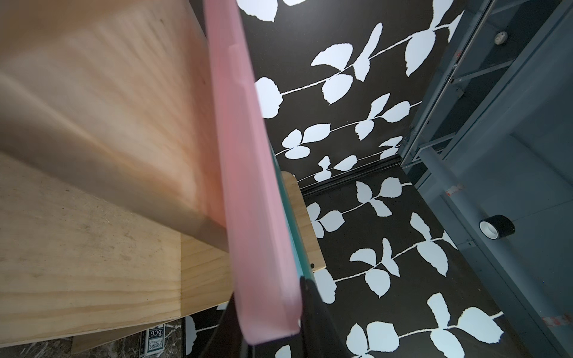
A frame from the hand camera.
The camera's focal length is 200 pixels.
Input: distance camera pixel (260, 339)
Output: Approximately 0.063 metres.
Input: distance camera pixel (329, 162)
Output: Approximately 0.754 metres.
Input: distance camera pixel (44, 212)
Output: Approximately 0.210 metres.
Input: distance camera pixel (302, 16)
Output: Approximately 0.355 metres.
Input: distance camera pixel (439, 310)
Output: Approximately 0.607 metres.
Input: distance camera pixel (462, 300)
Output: Approximately 0.606 metres.
